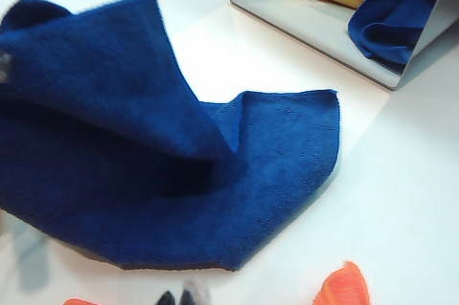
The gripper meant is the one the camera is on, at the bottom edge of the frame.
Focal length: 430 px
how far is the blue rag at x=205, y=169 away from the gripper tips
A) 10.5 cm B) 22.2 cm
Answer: B
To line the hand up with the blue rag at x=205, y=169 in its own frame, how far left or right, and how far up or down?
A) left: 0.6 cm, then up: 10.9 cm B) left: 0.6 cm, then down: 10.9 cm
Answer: B
